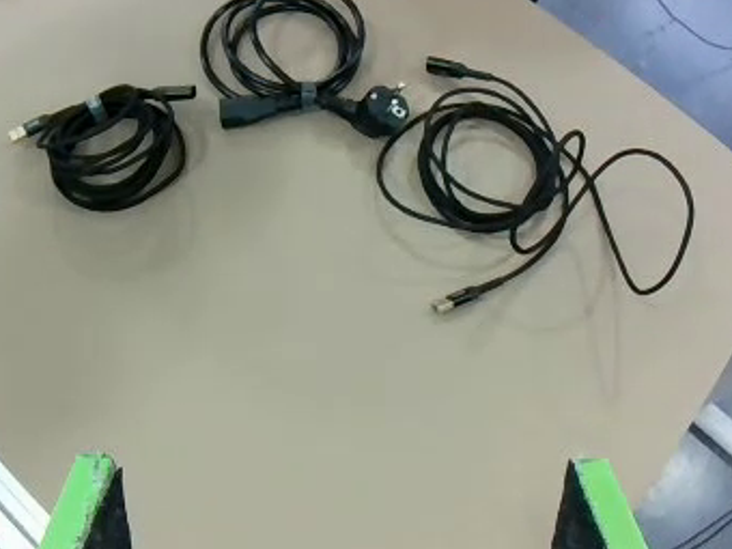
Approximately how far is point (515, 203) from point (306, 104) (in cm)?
18.2

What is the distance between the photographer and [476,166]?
2.036 feet

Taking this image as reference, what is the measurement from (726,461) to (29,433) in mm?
1395

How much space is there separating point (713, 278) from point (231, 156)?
401 mm

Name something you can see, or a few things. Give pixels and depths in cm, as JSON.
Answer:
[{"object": "coils", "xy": [119, 147], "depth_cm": 55.9}]

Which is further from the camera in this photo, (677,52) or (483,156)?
(677,52)

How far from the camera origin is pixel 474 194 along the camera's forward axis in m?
0.59

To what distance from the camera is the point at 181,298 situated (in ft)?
1.82

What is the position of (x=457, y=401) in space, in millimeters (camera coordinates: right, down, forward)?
(65, 89, 546)

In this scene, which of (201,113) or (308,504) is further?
(201,113)

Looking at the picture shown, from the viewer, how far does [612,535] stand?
112mm

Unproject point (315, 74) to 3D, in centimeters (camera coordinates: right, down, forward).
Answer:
(-4.1, -16.6, 64.0)

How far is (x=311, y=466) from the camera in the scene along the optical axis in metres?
0.52

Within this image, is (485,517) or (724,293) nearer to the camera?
(485,517)

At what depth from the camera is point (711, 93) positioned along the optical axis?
5.903 feet

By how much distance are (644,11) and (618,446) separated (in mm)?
1656

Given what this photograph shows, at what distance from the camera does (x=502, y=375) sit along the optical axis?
1.822ft

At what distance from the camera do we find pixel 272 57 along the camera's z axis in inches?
25.46
